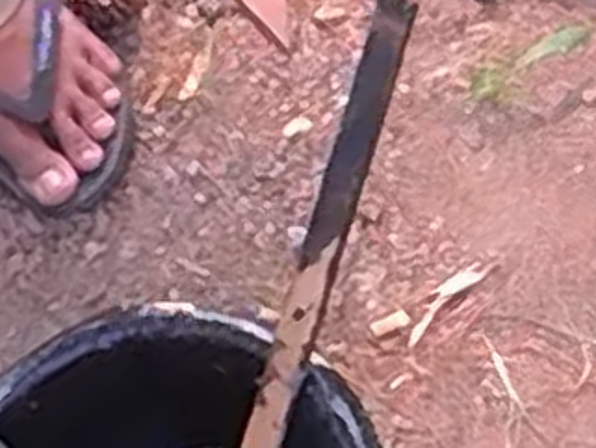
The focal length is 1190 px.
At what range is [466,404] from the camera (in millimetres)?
767

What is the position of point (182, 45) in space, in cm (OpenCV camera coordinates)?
(-8.1, -12.8, 88.0)

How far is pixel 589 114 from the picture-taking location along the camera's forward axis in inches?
32.16

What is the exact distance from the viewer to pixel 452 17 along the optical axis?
0.854 m

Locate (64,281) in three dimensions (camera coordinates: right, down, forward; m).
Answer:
(-0.154, 0.039, 0.833)

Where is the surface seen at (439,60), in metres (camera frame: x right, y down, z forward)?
(0.100, -0.117, 0.842)

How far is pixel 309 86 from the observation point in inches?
33.79

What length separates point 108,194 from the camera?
0.847m

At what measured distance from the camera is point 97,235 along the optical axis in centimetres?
83.9

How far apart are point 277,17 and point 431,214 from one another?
18.7 centimetres

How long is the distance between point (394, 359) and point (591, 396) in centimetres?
13.2

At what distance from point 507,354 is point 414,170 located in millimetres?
145

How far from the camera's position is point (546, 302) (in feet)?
2.562

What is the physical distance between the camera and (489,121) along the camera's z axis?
0.826m

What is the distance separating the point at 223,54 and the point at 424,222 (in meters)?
0.193

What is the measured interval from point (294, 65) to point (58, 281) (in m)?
0.219

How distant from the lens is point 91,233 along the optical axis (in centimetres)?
84.0
